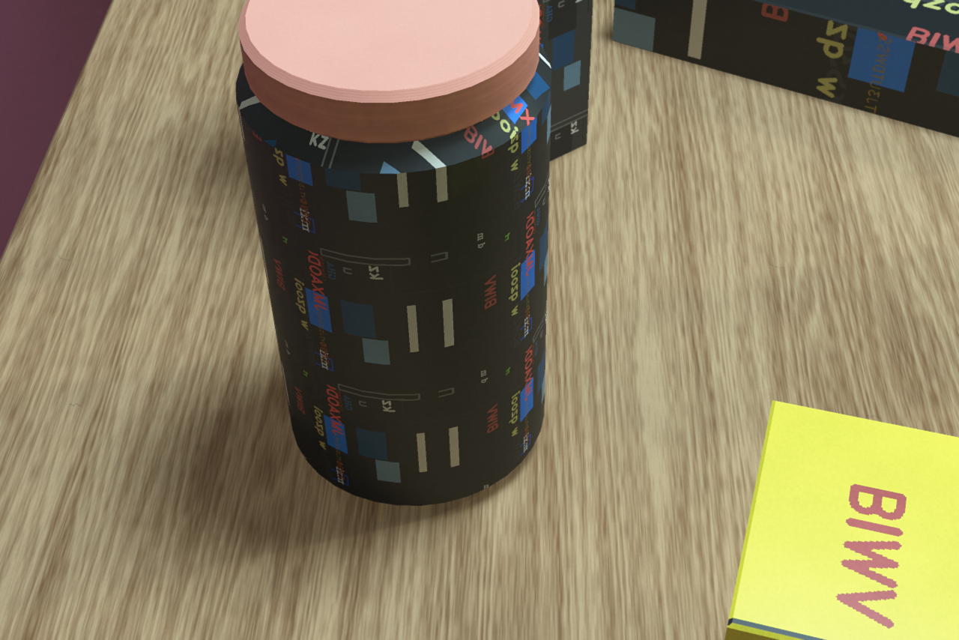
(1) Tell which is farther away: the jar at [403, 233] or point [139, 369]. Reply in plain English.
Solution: Between the jar at [403, 233] and point [139, 369], the object deeper in the scene is point [139, 369].
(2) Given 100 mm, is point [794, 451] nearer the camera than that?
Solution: No
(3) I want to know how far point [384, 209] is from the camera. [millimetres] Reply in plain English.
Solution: The camera is separated from point [384, 209] by 334 mm.
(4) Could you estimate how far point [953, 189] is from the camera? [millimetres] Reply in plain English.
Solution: The photo places point [953, 189] at a depth of 526 mm.
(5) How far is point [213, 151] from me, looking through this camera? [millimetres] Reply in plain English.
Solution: From where the picture was taken, point [213, 151] is about 552 mm away.
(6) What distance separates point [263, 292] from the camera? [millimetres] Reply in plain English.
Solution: Point [263, 292] has a depth from the camera of 492 mm.
